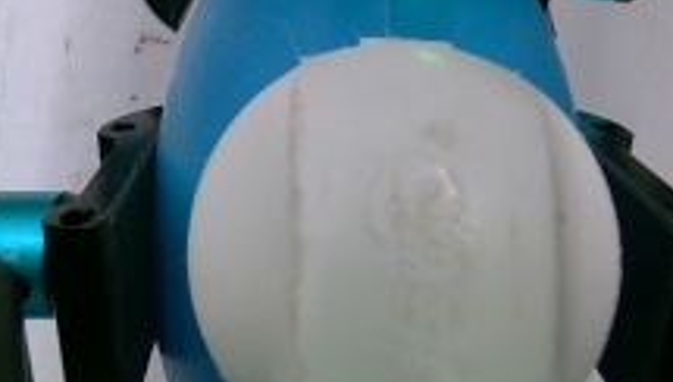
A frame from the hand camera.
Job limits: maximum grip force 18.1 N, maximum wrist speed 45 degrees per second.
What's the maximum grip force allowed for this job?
18.1 N

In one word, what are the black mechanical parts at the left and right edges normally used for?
Gripping

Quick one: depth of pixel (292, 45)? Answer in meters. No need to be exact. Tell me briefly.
That's 0.08 m.

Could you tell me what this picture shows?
A close-up of a smooth blue object with a large rounded white end, sitting between black mechanical parts against a pale background.

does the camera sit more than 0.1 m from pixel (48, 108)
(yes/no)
Yes.

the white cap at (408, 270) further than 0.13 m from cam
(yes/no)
No.

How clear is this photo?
It is rather soft and blurry, with little fine detail.

